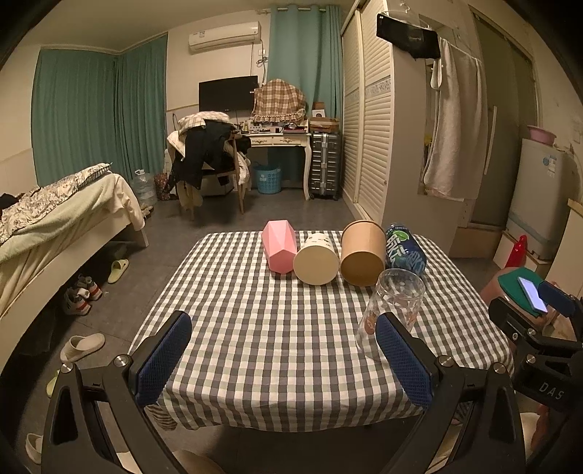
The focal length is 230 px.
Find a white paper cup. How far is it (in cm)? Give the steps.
Pixel: (316, 259)
Edge pixels: (304, 242), (327, 283)
Apparent size = sqrt((327 - 304)^2 + (283 - 242)^2) = 47 px
Actual size ≈ 7.7 cm
Depth = focal length * actual size / apparent size = 230 * 7.7 / 47 = 37.7 cm
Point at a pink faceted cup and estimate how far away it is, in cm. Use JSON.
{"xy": [279, 252], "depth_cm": 36.4}
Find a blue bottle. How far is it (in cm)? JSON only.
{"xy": [405, 248], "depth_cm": 33.7}
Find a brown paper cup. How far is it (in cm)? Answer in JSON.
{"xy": [363, 253], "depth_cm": 31.9}
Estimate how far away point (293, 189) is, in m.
2.605
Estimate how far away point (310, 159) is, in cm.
209.9
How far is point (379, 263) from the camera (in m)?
0.319
